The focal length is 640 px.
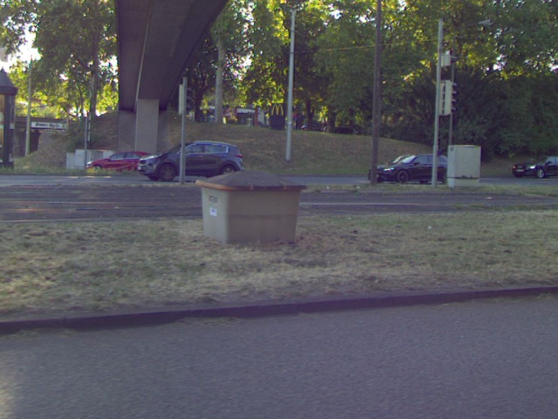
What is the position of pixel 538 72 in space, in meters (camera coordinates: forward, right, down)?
(57.98, 21.72, -11.40)

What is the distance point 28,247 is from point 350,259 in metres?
3.56

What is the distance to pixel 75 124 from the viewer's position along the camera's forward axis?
49.0 meters

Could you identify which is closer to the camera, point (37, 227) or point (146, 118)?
point (37, 227)

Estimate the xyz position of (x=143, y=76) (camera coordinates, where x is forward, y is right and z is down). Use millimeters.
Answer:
(35700, -7786, -7333)

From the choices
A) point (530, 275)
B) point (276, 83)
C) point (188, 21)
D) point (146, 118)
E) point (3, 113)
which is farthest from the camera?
point (276, 83)

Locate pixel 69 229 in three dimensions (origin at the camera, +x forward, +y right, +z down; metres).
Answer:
(8.14, -2.75, 0.28)

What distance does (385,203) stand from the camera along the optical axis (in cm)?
1424

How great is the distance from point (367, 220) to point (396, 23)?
1522 inches

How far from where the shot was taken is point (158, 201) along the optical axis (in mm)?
12315

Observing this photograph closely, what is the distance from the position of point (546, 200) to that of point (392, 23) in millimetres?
32297

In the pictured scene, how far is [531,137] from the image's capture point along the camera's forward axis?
54.0 m

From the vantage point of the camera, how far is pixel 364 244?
341 inches

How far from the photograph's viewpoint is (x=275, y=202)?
886 cm

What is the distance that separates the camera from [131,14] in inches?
996

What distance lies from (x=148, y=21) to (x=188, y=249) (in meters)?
19.3

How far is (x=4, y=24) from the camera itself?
156 feet

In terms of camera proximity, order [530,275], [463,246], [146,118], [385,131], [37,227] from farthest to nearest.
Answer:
[385,131] → [146,118] → [463,246] → [37,227] → [530,275]

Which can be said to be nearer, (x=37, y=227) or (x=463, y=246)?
(x=37, y=227)

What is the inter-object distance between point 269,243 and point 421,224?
141 inches

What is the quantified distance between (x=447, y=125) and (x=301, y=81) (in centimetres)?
1972

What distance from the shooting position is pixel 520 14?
5421 cm

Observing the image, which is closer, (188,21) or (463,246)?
(463,246)
